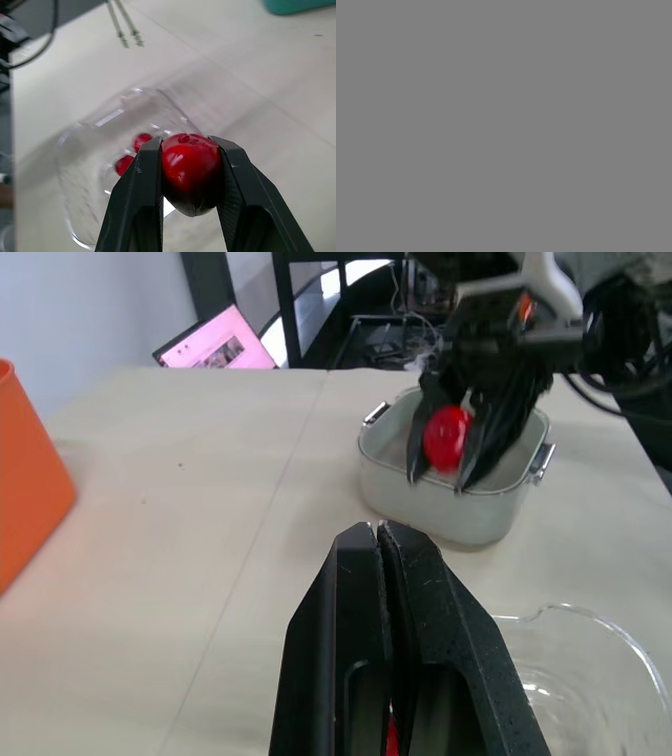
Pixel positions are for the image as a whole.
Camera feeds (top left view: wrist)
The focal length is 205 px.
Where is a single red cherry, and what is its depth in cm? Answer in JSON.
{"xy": [189, 170], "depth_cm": 7.0}
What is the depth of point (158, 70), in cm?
38.7
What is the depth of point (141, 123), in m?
0.317
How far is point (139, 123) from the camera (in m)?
0.319
